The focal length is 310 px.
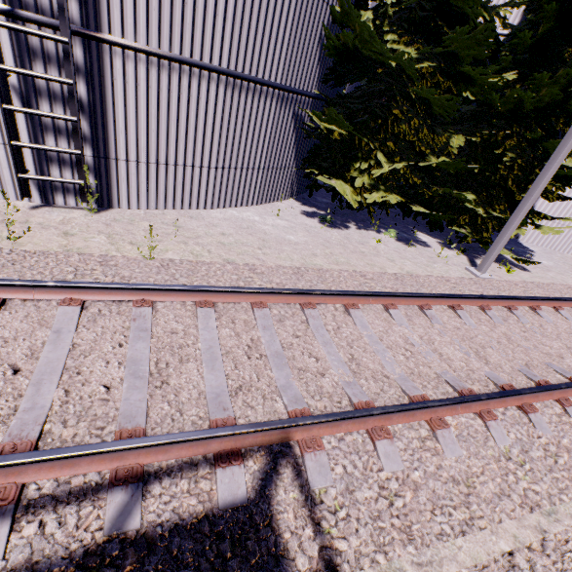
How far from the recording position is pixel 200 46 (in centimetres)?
566

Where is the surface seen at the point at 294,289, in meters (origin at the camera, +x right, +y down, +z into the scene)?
(0.13, 0.07, 4.69)

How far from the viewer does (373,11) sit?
8.15m

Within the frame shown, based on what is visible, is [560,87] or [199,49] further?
[560,87]

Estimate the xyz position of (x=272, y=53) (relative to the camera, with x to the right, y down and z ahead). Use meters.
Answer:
(-0.29, -4.83, 6.61)

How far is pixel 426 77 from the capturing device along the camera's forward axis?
8.04 metres

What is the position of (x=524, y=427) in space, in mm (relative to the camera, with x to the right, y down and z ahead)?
(2910, 1732, 3824)

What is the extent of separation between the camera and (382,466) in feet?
9.63

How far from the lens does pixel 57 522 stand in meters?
2.01

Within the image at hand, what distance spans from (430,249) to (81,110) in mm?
8672

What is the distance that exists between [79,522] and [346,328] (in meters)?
3.56

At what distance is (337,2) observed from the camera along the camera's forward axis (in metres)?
7.40

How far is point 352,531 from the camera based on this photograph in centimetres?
247

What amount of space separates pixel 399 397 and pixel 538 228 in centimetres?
918

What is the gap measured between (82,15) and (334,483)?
704 centimetres

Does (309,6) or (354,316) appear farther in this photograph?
(309,6)

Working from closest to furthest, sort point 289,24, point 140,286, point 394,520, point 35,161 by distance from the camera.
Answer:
point 394,520 < point 140,286 < point 35,161 < point 289,24

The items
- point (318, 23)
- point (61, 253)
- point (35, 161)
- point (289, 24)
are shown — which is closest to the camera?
point (61, 253)

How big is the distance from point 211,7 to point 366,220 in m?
6.47

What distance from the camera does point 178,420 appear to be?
2.80 metres

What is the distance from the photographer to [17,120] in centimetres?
506

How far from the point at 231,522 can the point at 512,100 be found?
33.8ft
